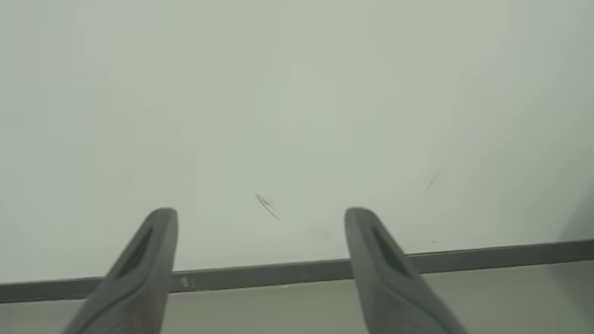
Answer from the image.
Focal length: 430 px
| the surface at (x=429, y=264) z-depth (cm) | 73.3 |
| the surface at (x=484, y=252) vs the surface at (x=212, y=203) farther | surface at (x=484, y=252) |
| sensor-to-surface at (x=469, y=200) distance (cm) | 67.6 |
